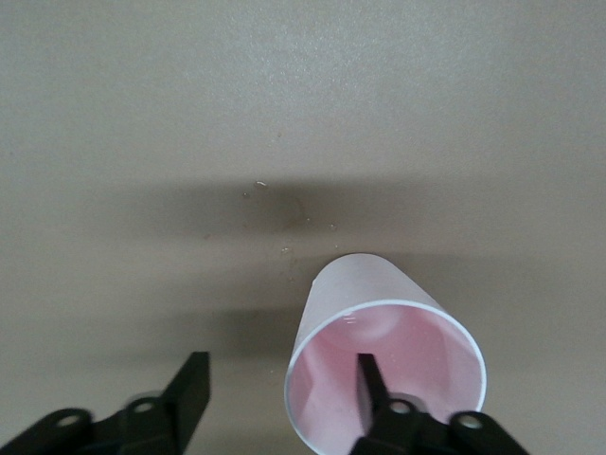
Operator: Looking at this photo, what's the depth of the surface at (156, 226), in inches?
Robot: about 8.0 inches
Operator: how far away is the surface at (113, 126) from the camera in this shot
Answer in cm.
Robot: about 18.7 centimetres
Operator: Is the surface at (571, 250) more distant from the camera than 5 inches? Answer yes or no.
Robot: yes
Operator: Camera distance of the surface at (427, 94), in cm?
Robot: about 18.2 centimetres
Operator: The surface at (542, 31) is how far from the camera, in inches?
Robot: about 6.9 inches
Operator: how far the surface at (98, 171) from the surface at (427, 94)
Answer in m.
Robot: about 0.175 metres
